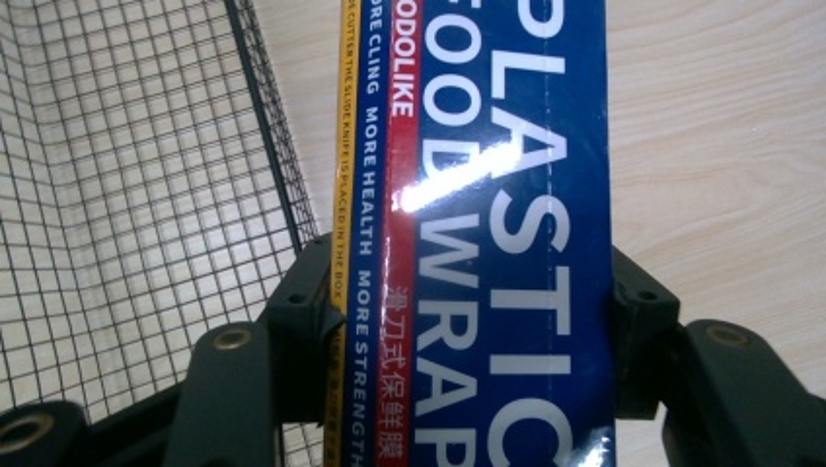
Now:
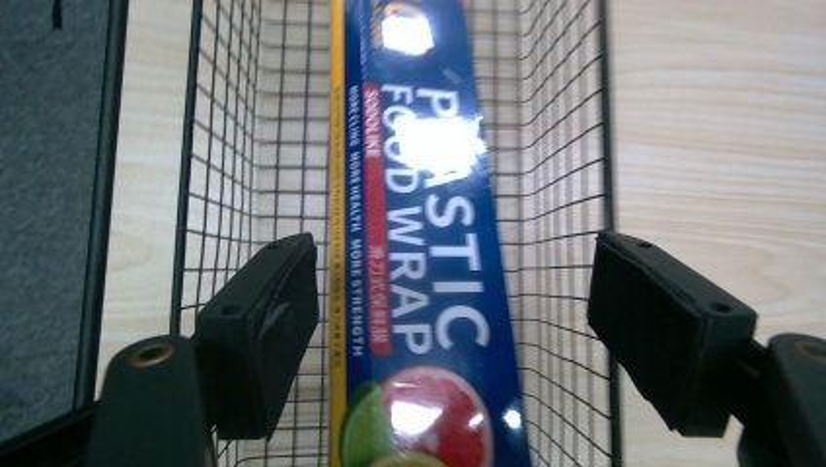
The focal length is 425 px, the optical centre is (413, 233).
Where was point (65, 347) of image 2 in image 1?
hidden
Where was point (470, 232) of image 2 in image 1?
moved
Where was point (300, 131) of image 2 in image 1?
[114, 247]
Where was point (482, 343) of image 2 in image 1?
moved
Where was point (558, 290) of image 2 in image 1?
hidden
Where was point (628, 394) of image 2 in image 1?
hidden
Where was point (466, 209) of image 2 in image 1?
moved
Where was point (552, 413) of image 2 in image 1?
hidden
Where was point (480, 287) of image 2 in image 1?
moved
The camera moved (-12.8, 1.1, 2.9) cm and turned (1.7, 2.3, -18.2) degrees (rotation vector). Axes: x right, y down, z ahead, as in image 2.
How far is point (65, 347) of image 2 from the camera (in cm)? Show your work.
In image 1: hidden, so can't triangulate
Depth ≈ 83.7 cm
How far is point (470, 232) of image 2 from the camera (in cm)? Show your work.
In image 1: it moved, so can't triangulate
Depth ≈ 12.0 cm
